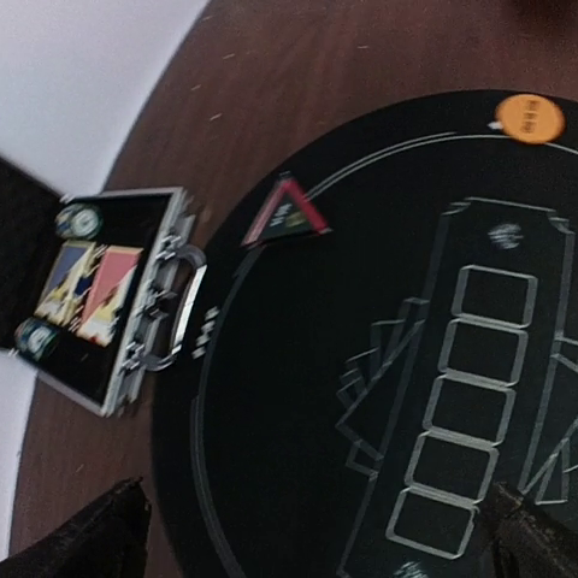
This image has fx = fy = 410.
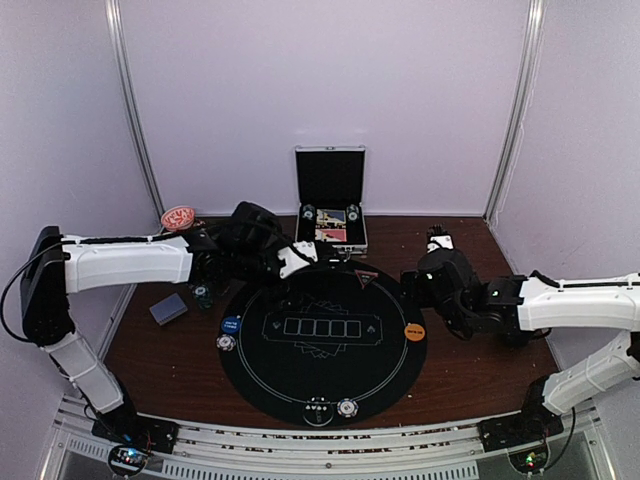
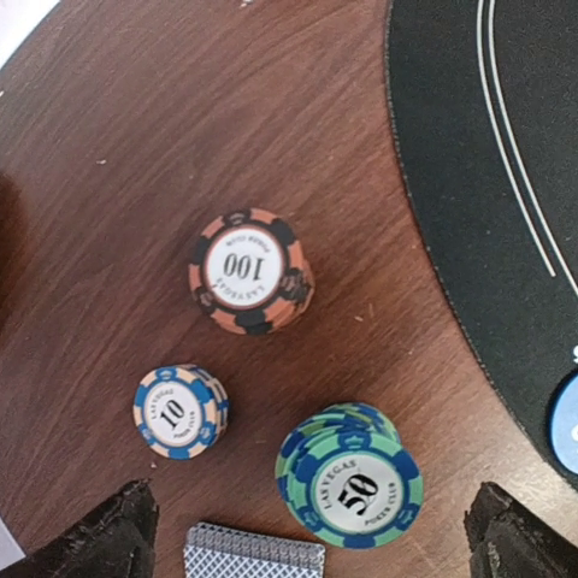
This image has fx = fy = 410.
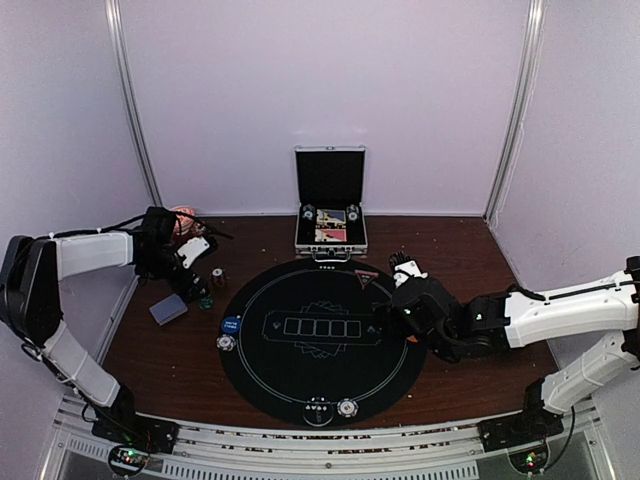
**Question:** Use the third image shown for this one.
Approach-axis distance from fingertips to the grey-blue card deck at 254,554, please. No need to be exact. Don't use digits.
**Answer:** three centimetres

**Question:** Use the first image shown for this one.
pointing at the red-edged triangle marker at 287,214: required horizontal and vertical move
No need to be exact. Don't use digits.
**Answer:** left two centimetres, up two centimetres

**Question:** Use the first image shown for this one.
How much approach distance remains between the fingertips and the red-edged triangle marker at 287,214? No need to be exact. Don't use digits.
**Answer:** twenty-five centimetres

